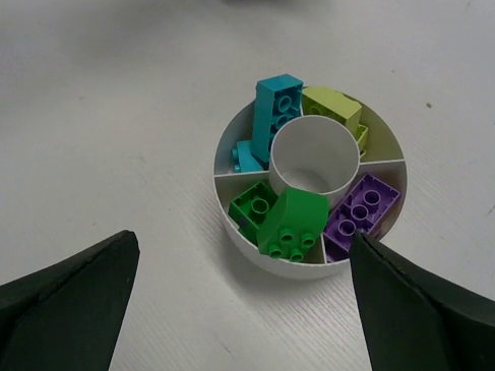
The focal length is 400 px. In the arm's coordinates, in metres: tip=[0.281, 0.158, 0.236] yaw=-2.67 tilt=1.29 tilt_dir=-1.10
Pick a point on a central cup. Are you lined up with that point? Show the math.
Central cup: pixel (315, 152)
Going straight down, the gripper lands at: (245, 313)
Gap right in the picture ≈ 0.050 m
Gap up in the picture ≈ 0.106 m
Picture right, in the arm's axes = (cos(yaw), sin(yaw)) = (cos(-2.67), sin(-2.67)) = (-0.891, -0.454)
Picture up, in the arm's axes = (-sin(yaw), cos(yaw)) = (0.454, -0.891)
Move = gap right · picture right + gap up · picture up = 0.050 · (-0.891, -0.454) + 0.106 · (0.454, -0.891) = (0.004, -0.117) m
New position = tip + move = (0.281, 0.158) + (0.004, -0.117) = (0.285, 0.041) m
Distance to move = √(0.004² + (-0.117)²) = 0.117 m
Lined up (within 0.02 m)? 0.117 ≥ 0.02, so no
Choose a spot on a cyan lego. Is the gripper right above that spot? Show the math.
Cyan lego: pixel (276, 105)
Going straight down, the gripper lands at: (245, 313)
Gap right in the picture ≈ 0.021 m
Gap up in the picture ≈ 0.142 m
Picture right, in the arm's axes = (cos(yaw), sin(yaw)) = (cos(-2.67), sin(-2.67)) = (-0.891, -0.454)
Picture up, in the arm's axes = (-sin(yaw), cos(yaw)) = (0.454, -0.891)
Move = gap right · picture right + gap up · picture up = 0.021 · (-0.891, -0.454) + 0.142 · (0.454, -0.891) = (0.046, -0.136) m
New position = tip + move = (0.281, 0.158) + (0.046, -0.136) = (0.327, 0.022) m
Distance to move = √(0.046² + (-0.136)²) = 0.144 m
Lined up (within 0.02 m)? 0.144 ≥ 0.02, so no
